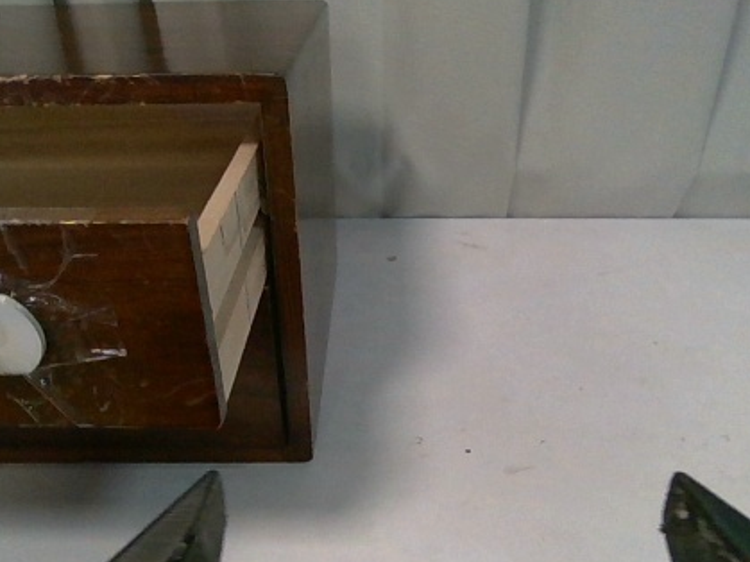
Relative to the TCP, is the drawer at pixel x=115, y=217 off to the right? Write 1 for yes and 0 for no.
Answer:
0
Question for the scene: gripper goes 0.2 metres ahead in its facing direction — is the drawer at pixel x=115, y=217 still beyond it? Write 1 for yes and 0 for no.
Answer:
0
